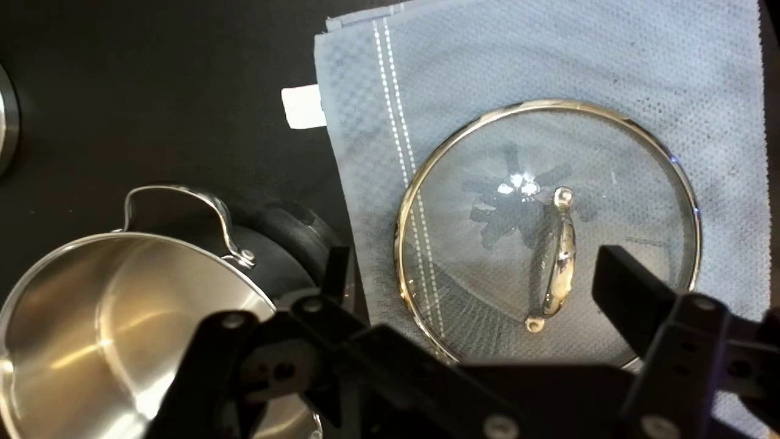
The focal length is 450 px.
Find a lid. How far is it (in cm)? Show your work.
Position in the image: (551, 182)
Endpoints: (398, 226), (700, 236)
Apparent span = sqrt((700 - 398)^2 + (236 - 226)^2) = 302 px
Actual span ≈ 24.2 cm
Depth = focal length * actual span / apparent span = 450 * 24.2 / 302 = 36.1 cm
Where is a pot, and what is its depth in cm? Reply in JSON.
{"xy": [106, 306], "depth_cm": 42.7}
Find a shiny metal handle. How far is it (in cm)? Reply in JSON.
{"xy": [559, 287], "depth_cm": 31.4}
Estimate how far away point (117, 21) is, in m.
0.391
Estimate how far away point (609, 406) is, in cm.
8.4
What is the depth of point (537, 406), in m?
0.084
